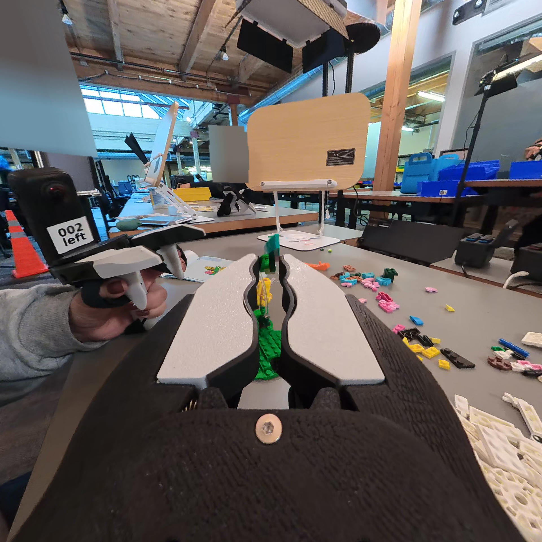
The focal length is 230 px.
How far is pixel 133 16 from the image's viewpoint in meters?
3.665

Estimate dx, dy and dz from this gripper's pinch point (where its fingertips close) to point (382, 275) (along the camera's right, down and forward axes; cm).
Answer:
(20.2, 1.6, 26.7)

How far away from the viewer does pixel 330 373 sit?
0.214ft

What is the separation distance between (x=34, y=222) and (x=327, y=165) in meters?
0.586

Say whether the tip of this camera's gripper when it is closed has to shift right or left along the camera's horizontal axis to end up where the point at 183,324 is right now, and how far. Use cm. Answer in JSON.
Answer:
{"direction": "left", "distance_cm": 3.0}

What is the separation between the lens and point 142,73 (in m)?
4.978

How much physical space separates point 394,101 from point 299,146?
269.9cm

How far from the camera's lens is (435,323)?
28.4 centimetres

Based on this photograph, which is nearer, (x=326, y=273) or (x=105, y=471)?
(x=105, y=471)

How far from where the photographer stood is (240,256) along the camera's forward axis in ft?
1.833

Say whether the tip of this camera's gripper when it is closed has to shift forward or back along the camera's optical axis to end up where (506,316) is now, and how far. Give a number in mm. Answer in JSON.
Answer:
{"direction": "forward", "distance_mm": 148}

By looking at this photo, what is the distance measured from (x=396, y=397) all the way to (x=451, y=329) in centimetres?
28.3

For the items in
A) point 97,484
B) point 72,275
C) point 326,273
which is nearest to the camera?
point 97,484

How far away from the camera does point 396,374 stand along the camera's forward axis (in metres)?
0.065

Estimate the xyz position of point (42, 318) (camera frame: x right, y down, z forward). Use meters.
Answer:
(-0.245, 0.051, 0.243)

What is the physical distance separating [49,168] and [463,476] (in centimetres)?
34.3

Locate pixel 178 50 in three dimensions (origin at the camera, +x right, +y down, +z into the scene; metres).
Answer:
(-1.874, -4.461, 4.610)

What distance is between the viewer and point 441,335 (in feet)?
0.856

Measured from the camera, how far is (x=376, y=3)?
246.0 cm

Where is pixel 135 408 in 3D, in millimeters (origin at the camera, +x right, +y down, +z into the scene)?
(-34, 35, 57)

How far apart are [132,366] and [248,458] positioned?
0.043 meters

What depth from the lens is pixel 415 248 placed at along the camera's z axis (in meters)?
0.576

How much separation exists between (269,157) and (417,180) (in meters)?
1.817

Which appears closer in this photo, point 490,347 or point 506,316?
point 490,347

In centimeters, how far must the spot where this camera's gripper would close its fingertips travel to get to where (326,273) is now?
32.2

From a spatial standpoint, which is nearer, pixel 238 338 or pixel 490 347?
pixel 238 338

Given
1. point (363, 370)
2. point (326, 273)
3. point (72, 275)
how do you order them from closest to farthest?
point (363, 370), point (72, 275), point (326, 273)
